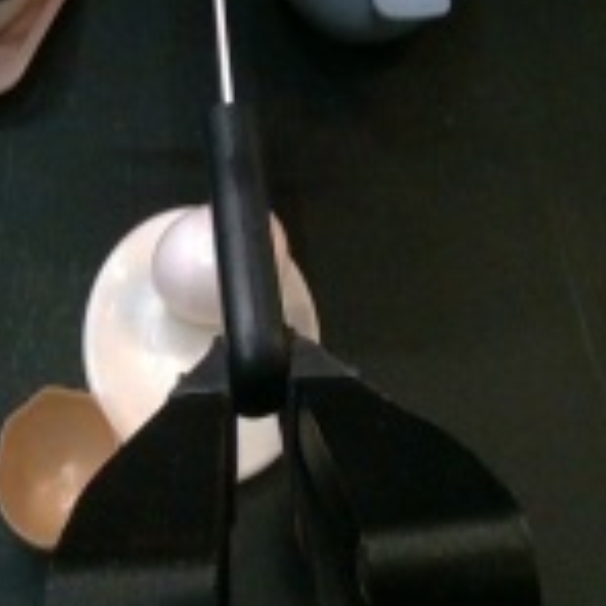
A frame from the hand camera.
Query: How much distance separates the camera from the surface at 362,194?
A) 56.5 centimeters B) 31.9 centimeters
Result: B)
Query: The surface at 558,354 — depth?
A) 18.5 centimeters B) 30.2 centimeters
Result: B)
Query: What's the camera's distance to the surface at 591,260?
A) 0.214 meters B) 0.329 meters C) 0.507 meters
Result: B)
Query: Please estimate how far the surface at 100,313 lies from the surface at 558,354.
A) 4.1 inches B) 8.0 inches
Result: B)
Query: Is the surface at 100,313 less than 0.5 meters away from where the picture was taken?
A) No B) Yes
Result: B)
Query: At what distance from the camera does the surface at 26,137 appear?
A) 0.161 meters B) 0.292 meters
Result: B)
